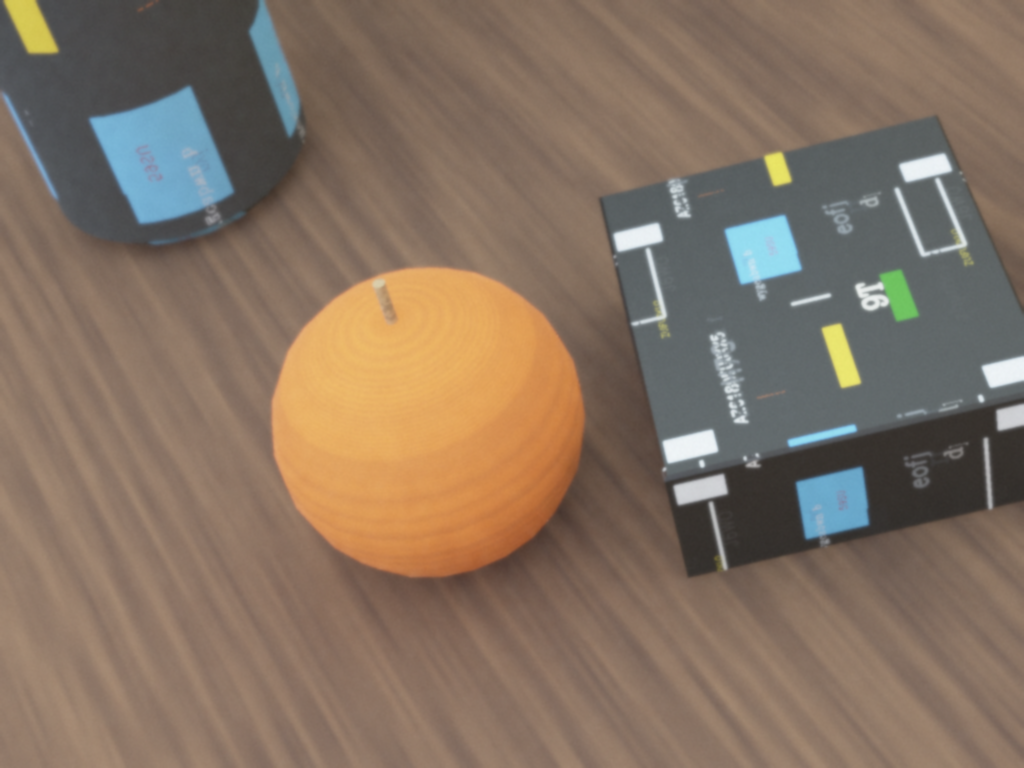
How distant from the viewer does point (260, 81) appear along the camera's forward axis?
499mm

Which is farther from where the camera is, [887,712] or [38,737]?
[38,737]

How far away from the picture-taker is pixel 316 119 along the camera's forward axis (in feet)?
1.77

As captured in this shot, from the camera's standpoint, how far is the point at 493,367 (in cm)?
38.4

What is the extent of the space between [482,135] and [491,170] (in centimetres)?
1.5

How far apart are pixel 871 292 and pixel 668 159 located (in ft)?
0.34

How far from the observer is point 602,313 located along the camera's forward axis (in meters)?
0.46

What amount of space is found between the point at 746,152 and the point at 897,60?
0.158 ft

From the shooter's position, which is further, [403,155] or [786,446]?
[403,155]

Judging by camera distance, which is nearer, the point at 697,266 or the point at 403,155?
the point at 697,266

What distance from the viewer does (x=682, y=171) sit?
493 mm

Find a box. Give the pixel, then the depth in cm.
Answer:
(822, 345), 39.8 cm

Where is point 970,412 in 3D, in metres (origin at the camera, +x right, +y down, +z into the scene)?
(0.087, 0.005, 0.379)

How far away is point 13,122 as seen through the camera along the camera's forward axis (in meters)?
0.57

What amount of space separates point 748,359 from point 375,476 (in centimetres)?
7.9

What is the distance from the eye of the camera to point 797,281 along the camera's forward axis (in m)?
0.41

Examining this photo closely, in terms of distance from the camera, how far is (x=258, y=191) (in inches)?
20.07

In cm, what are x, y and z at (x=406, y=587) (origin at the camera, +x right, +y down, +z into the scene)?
(-2.2, 4.3, 42.0)
